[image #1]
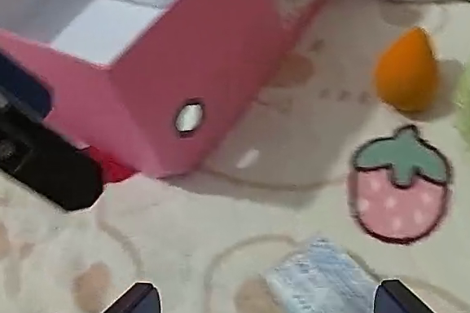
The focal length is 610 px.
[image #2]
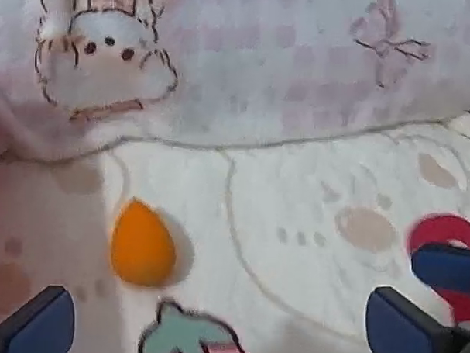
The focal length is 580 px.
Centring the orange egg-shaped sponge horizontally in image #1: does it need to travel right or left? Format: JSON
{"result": "left"}
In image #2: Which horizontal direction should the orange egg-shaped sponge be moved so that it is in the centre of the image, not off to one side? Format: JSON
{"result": "right"}
